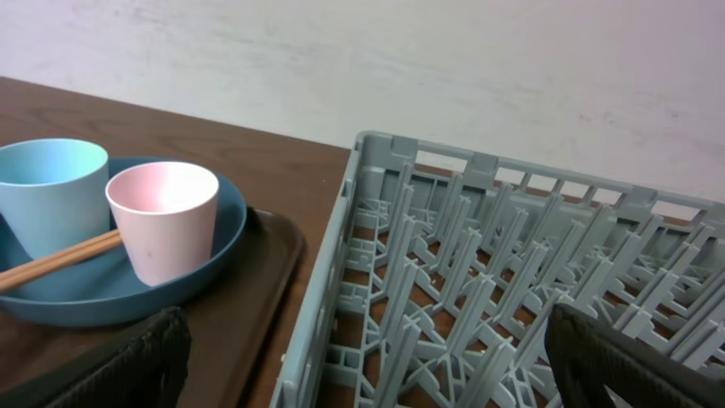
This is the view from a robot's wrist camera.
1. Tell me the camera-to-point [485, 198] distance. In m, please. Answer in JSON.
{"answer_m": 0.407}
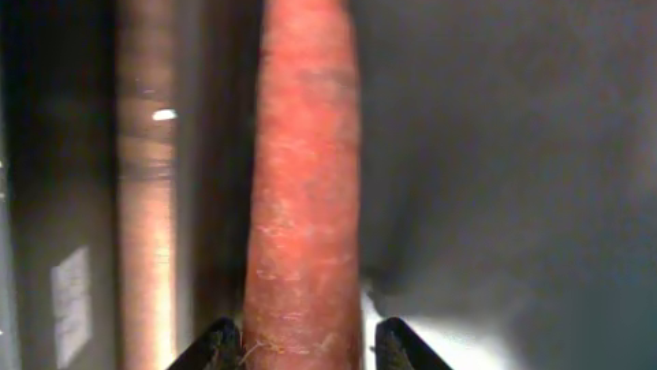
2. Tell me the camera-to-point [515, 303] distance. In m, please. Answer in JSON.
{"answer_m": 0.101}
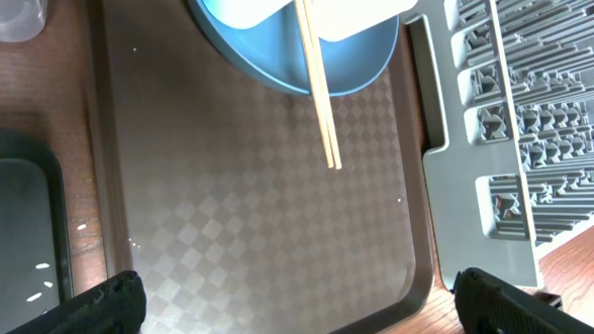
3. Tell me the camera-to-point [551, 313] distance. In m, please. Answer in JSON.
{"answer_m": 0.066}
